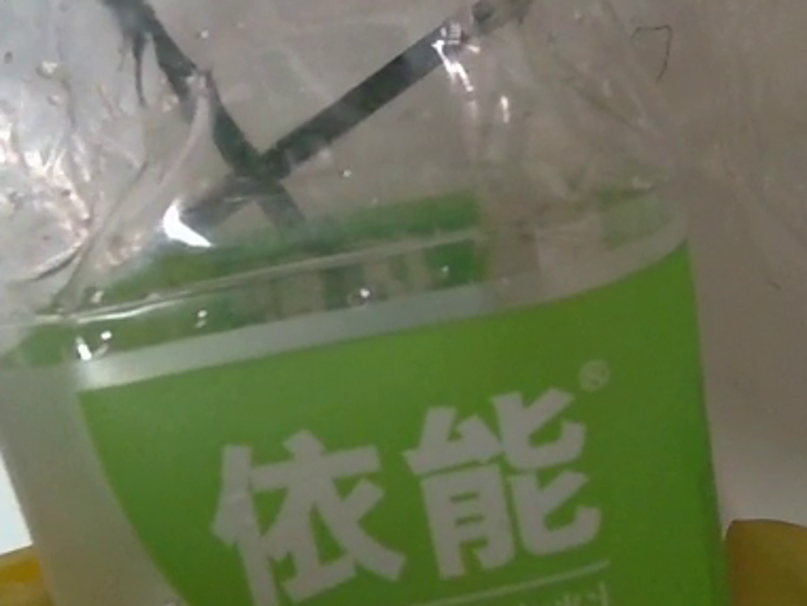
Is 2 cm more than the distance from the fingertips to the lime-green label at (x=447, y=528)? Nope.
